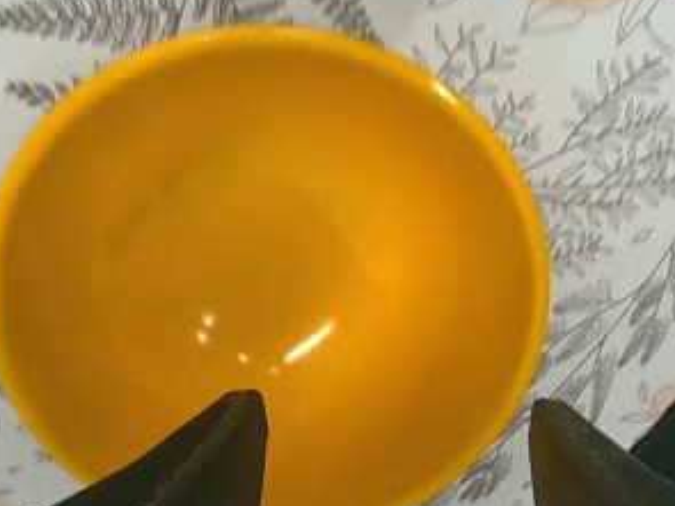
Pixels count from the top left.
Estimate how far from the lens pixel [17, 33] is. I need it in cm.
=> About 21.4 centimeters
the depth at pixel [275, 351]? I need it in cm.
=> About 22.6 centimeters
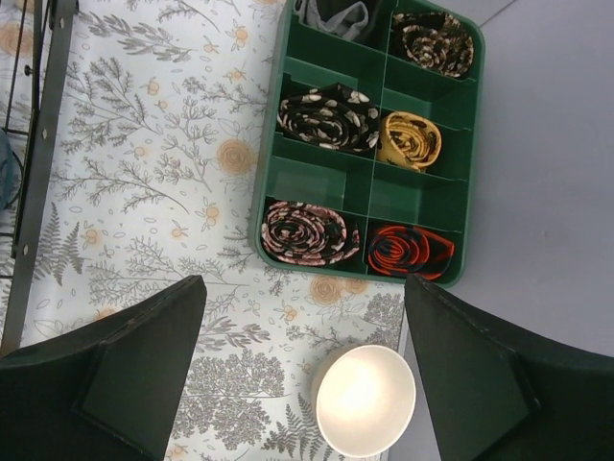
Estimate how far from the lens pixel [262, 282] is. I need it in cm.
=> About 42.0 centimeters
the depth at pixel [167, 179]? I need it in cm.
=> About 38.8 centimeters
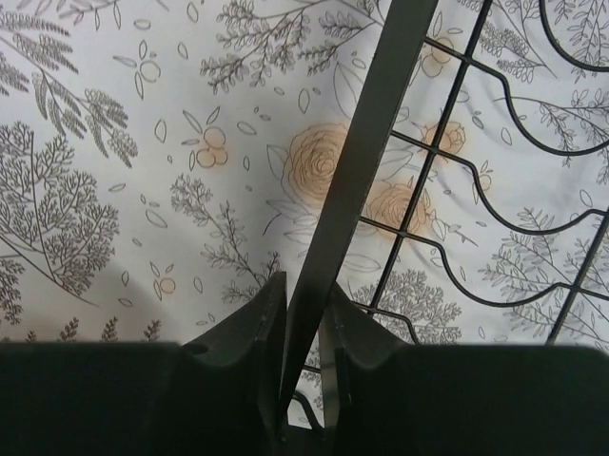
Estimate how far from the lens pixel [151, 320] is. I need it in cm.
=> About 17.8 centimeters
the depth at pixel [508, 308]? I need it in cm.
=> About 19.7 centimeters
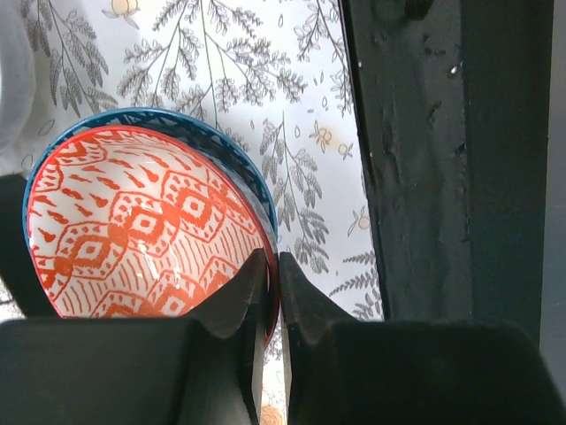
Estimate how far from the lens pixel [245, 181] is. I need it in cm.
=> About 14.5 centimeters
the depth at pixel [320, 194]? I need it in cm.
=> About 22.4 centimeters
